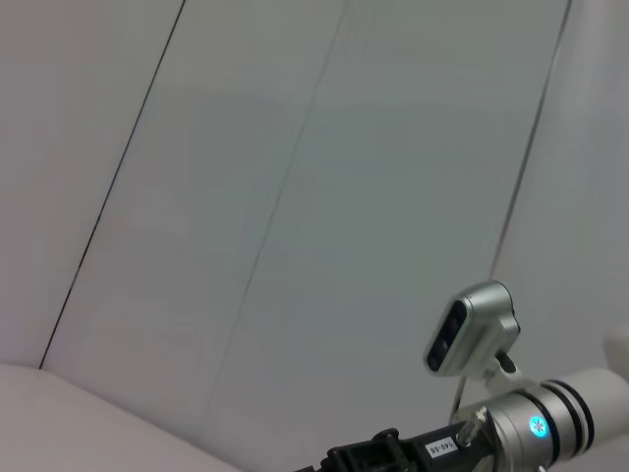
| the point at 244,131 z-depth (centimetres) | 112.8 |
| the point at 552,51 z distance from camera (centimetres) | 89.1 |
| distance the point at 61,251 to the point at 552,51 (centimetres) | 92.9 |
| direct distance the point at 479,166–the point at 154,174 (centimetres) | 63.3 |
